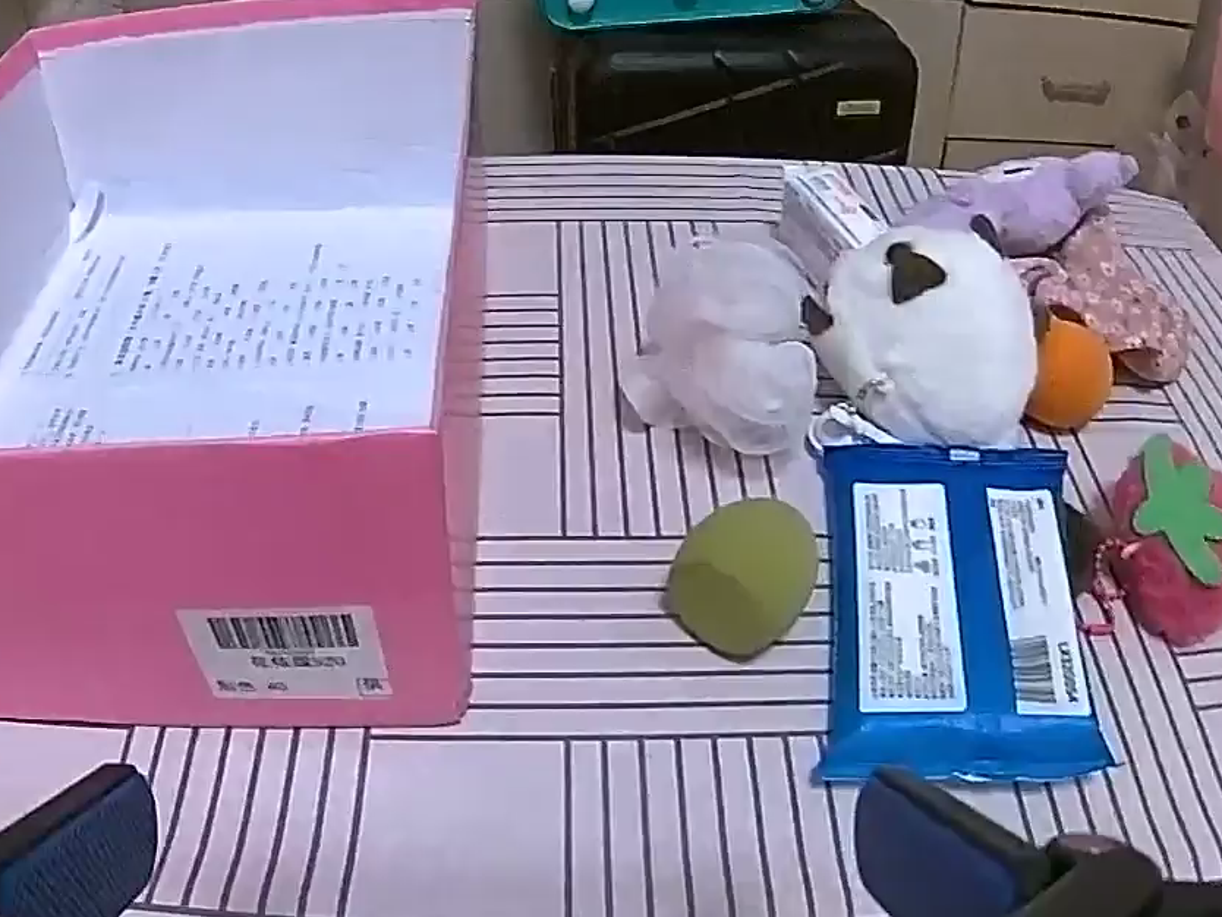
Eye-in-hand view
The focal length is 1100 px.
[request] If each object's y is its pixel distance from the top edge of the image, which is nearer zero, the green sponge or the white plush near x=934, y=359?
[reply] the white plush
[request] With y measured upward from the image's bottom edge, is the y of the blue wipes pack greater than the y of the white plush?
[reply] no
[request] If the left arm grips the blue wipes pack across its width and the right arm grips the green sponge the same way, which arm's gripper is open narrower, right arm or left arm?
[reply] right arm
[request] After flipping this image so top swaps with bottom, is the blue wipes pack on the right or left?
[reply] right
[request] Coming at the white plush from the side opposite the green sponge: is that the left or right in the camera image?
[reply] right
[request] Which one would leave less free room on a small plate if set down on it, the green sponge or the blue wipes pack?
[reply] the blue wipes pack
